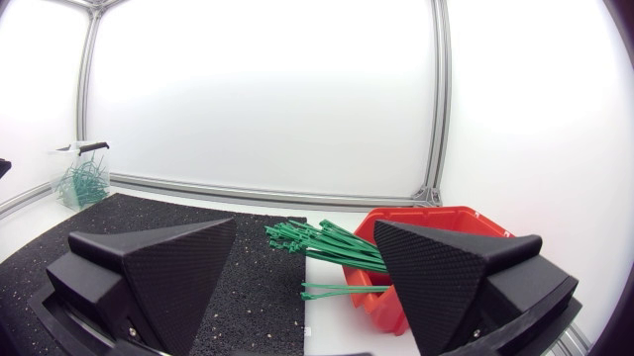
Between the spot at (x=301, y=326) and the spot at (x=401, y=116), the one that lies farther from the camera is the spot at (x=401, y=116).
